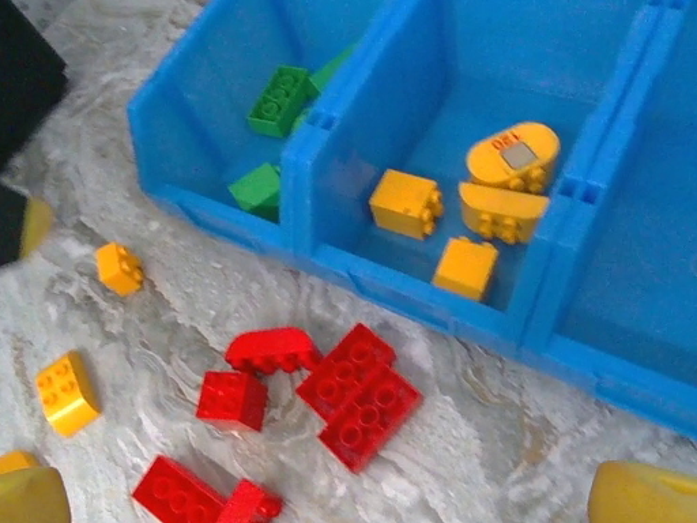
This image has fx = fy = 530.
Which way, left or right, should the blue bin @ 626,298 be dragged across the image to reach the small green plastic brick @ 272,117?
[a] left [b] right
[a]
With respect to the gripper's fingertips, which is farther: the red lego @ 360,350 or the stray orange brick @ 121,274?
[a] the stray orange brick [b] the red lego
[a]
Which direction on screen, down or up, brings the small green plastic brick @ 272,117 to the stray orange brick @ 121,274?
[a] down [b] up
[a]
